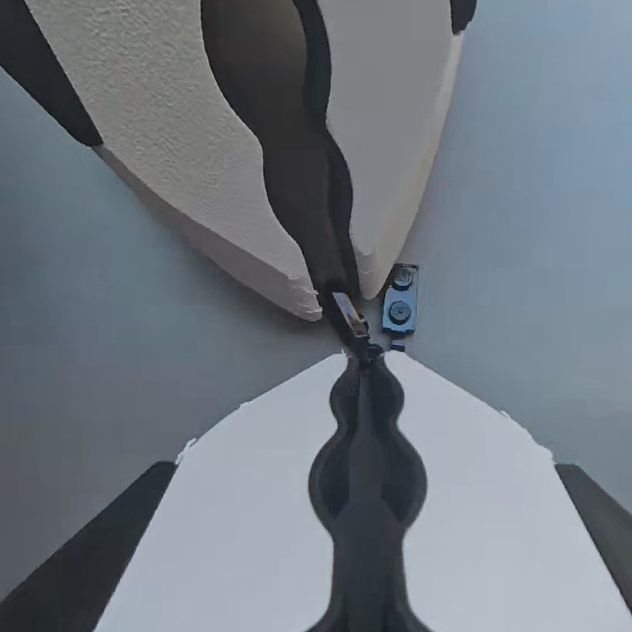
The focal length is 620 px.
<question>Seen from the camera, which is farther off, the surface at (520, 8) or the surface at (435, 603)?</question>
<answer>The surface at (520, 8).</answer>
<question>The surface at (509, 363) — depth?</question>
<answer>5.7 inches.</answer>
<question>Tell me which of the surface at (8, 205) and the surface at (152, 478) sits nearer to the lens.</question>
<answer>The surface at (152, 478).</answer>
<question>What is the direct line distance between the surface at (509, 363) and the surface at (8, 205)?</question>
<answer>4.9 inches.</answer>
<question>Which is farther from the spot the photo was taken from, the surface at (592, 486) or the surface at (151, 197)?</question>
<answer>The surface at (151, 197).</answer>
<question>Using depth, how far is the surface at (520, 8) from the surface at (435, 603)?</question>
<answer>5.9 inches.</answer>
<question>Calculate the distance from the surface at (151, 197) to the surface at (592, 486).</question>
<answer>3.4 inches.</answer>
